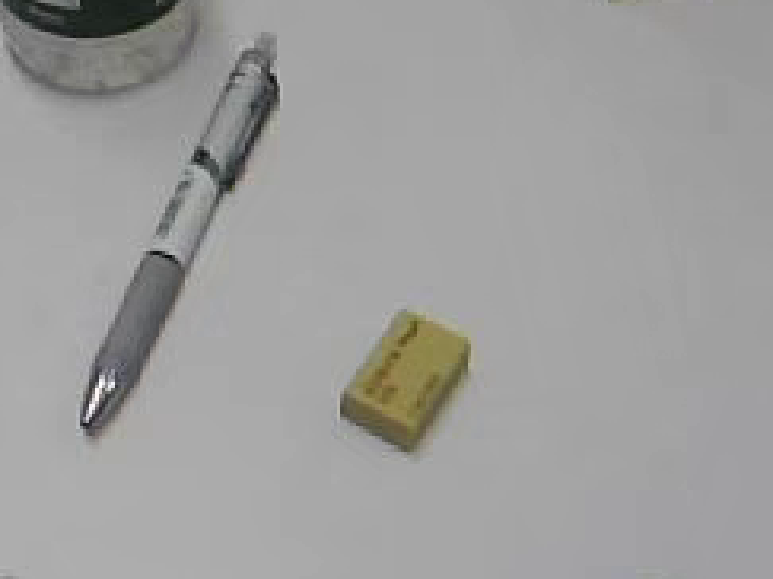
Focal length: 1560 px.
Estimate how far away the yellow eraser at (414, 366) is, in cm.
41.5
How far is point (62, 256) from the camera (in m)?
0.436
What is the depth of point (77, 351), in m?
0.416
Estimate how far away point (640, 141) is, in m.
0.467
